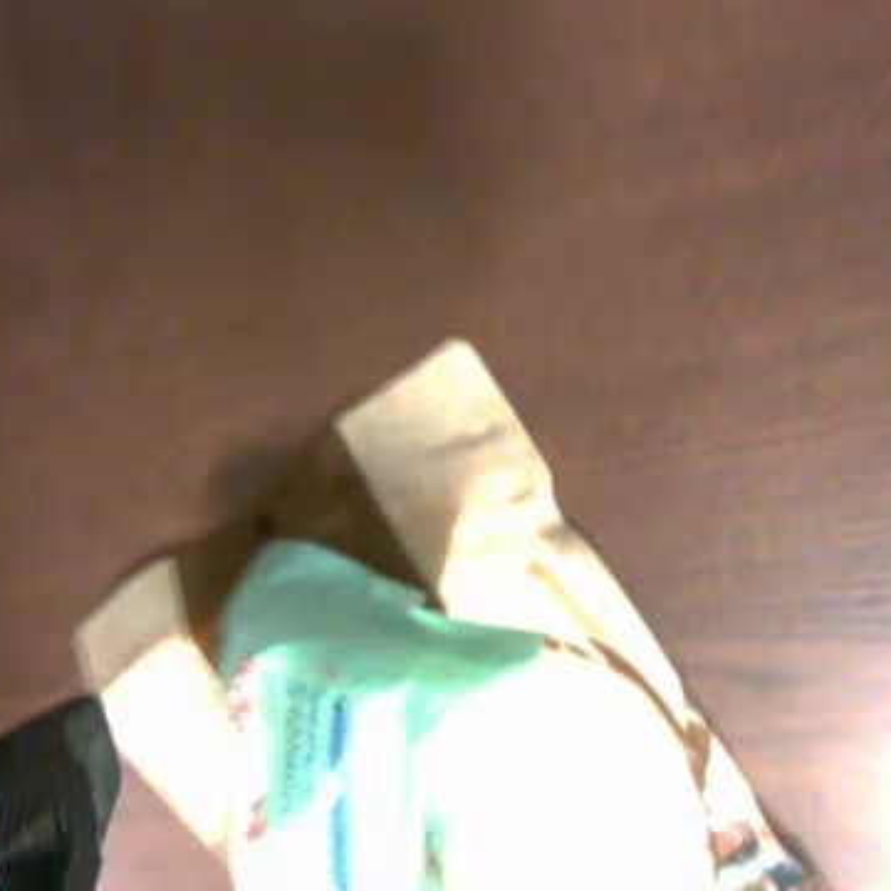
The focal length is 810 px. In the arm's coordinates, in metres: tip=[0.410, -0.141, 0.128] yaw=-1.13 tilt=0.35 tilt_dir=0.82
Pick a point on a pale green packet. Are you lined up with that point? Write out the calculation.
Pale green packet: pixel (352, 667)
Where the gripper would land: (584, 521)
Error right in the image ~ -0.045 m
Error up in the image ~ -0.021 m
Image right, in the arm's axes = (cos(yaw), sin(yaw)) = (cos(-1.13), sin(-1.13)) = (0.427, -0.904)
Image up, in the arm's axes = (-sin(yaw), cos(yaw)) = (0.904, 0.427)
Move = error right * image right + error up * image up = -0.045 * (0.427, -0.904) + (-0.021) * (0.904, 0.427) = (-0.038, 0.032) m
New position = tip + move = (0.410, -0.141) + (-0.038, 0.032) = (0.372, -0.109) m
Length of the move = sqrt((-0.038)**2 + 0.032**2) = 0.050 m
Lined up (within 0.02 m)? 0.050 >= 0.02, so no
